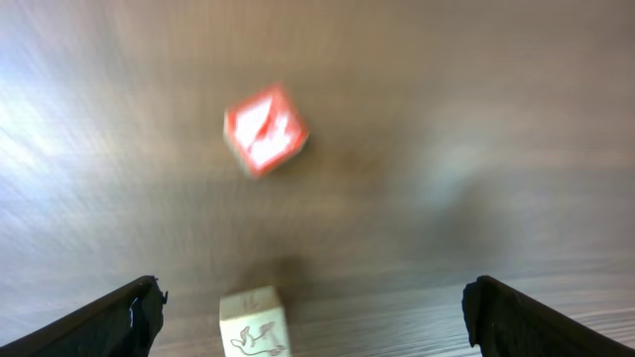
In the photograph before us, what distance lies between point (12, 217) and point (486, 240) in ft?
0.918

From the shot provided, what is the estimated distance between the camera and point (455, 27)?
0.219 meters

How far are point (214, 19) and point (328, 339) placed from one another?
20.0cm

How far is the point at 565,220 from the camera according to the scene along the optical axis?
249 millimetres

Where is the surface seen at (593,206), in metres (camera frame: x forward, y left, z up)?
(0.258, -0.222, -0.022)

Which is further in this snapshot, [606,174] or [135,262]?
[606,174]

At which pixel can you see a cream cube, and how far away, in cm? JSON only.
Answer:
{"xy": [254, 322], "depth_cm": 15.8}

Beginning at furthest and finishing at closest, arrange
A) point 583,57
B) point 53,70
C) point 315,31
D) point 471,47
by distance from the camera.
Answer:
point 583,57 → point 471,47 → point 315,31 → point 53,70

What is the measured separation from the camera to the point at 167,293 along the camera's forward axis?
174 millimetres

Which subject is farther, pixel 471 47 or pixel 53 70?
pixel 471 47

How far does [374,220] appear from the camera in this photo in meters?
0.205

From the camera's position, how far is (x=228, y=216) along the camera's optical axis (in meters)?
0.181

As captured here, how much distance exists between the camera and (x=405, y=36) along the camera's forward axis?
0.686ft

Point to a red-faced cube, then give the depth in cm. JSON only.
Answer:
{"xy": [265, 129], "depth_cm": 15.6}

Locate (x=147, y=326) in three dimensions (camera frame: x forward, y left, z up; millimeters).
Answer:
(87, 47, -40)

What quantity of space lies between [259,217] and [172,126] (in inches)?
2.71

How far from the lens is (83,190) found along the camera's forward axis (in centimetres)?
16.2

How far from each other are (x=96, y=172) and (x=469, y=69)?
0.781ft

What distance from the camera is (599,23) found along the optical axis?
256mm
